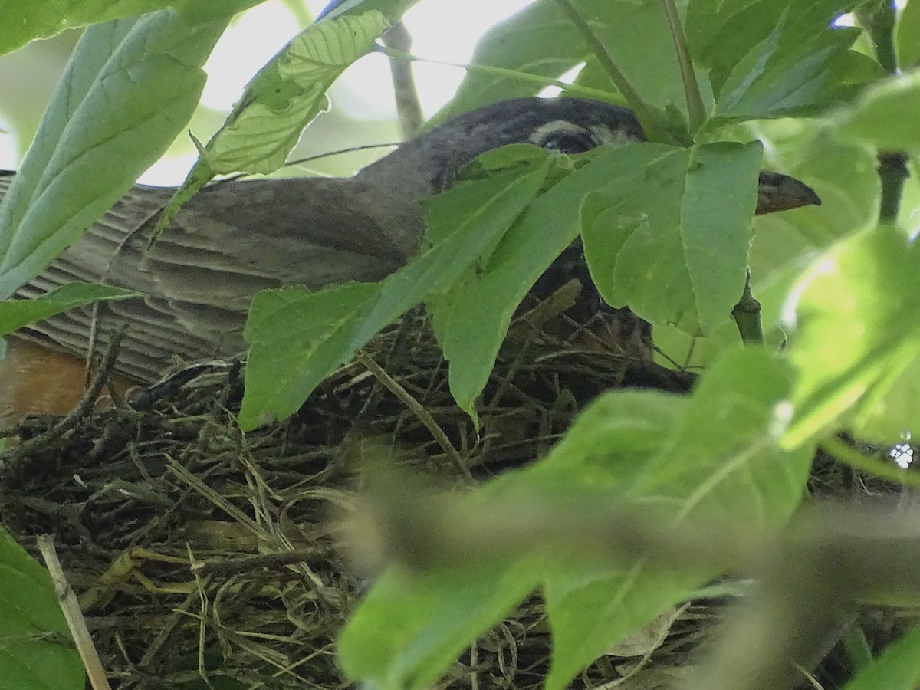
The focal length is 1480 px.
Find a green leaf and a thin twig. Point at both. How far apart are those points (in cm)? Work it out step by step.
Green leaf: at (367, 308), depth ≈ 23.8 cm
Thin twig: at (415, 411), depth ≈ 28.3 cm
Offset in the image plane ≈ 2.0 cm
Depth offset = 28.3 - 23.8 = 4.5 cm
Distance = √(offset in the image plane² + depth offset²) = √(2.0² + 4.5²) = 4.9 cm
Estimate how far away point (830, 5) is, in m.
0.22
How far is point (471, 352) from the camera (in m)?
0.22
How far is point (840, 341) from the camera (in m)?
0.16
